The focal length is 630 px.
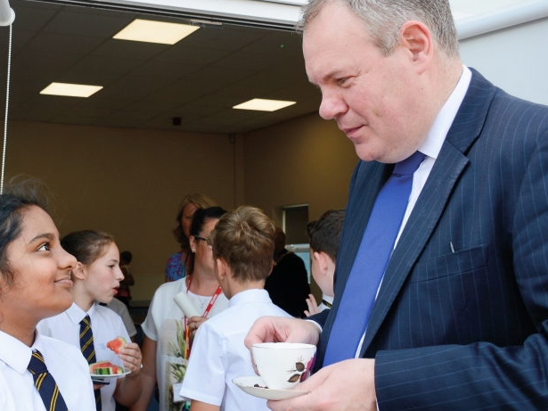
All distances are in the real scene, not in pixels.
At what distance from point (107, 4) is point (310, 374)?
186 cm

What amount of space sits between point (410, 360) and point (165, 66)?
23.0ft

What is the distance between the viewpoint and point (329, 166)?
9.79 metres

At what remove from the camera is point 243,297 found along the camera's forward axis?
7.49ft

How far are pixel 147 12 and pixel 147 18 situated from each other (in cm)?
330

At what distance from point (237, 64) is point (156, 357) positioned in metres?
5.02

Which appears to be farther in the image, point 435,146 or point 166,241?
point 166,241

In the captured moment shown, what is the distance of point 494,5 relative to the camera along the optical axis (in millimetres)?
3325

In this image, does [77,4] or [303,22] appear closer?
[303,22]

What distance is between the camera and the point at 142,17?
5.76 m

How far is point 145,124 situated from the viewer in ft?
35.9

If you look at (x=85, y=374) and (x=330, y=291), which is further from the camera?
(x=330, y=291)

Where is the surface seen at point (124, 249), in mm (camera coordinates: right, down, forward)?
(-2665, 778, 11110)

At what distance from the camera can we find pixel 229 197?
12017 mm

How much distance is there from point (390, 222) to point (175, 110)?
903 centimetres

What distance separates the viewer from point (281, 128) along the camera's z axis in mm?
10934

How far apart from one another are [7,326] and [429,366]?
42.2 inches

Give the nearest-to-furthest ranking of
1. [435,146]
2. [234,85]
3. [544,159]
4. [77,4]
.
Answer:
[544,159]
[435,146]
[77,4]
[234,85]

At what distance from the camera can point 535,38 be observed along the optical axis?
7.43ft

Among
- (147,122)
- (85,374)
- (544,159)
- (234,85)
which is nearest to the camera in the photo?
(544,159)

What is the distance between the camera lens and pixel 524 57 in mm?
2327

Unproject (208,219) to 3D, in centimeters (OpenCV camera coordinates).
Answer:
(-35, 8, 337)

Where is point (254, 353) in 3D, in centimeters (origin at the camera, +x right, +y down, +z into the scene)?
(-4, 27, 114)
